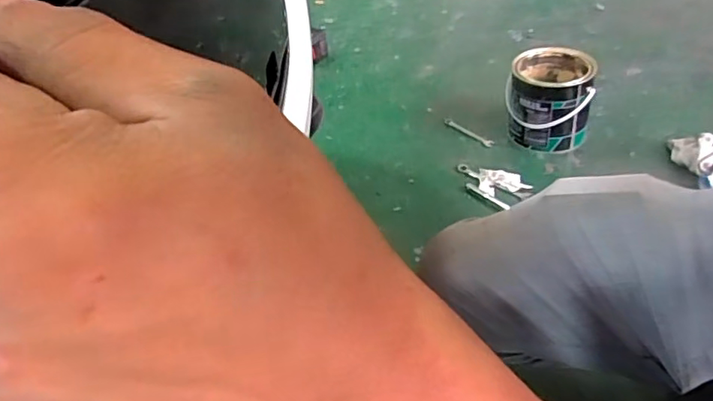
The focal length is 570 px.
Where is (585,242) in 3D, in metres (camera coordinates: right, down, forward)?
(0.214, 0.039, 0.533)

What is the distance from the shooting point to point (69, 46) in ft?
0.38

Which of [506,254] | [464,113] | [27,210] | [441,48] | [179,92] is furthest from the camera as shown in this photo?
[441,48]

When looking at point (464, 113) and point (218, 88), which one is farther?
point (464, 113)

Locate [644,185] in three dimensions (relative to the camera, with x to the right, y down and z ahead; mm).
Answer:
(273, -14, 537)

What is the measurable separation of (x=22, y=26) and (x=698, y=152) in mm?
1152

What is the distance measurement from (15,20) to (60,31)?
1.0cm

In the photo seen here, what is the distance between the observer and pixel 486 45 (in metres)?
1.57

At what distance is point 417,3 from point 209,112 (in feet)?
6.04

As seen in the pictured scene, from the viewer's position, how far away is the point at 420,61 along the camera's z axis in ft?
5.02

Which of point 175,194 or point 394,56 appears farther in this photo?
point 394,56

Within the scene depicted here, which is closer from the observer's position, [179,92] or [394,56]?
[179,92]

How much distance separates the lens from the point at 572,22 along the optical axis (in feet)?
5.30

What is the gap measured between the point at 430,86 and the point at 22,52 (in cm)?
137.9

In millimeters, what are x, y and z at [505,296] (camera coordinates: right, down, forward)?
(148, 95, 566)

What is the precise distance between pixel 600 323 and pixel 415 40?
124.9 centimetres

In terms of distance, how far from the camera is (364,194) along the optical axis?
3.669 ft

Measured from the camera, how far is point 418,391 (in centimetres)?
12.5

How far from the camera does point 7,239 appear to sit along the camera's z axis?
0.272 feet

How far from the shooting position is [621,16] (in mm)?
1596

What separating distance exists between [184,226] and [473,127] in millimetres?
1271

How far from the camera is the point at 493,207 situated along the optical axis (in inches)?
41.66

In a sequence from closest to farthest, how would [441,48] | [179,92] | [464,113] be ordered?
[179,92] → [464,113] → [441,48]
